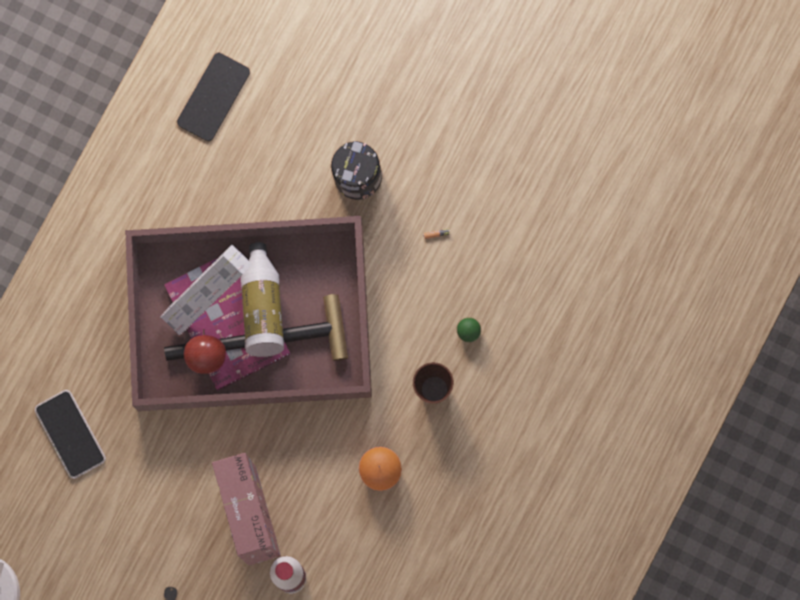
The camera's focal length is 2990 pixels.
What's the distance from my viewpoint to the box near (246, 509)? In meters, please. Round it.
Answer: Roughly 4.8 m.
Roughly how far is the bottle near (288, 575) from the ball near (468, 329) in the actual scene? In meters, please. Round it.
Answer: approx 0.5 m
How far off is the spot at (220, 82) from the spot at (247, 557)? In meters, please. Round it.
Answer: I get 0.8 m.
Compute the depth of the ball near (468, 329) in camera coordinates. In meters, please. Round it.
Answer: The camera is 5.0 m from the ball near (468, 329).
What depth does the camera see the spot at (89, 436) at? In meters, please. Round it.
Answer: Estimated at 5.1 m.
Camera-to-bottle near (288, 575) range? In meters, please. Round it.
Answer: That's 4.9 m.
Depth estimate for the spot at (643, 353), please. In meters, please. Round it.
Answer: Roughly 5.1 m from the viewpoint.
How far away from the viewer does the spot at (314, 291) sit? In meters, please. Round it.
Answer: It's about 5.1 m away.
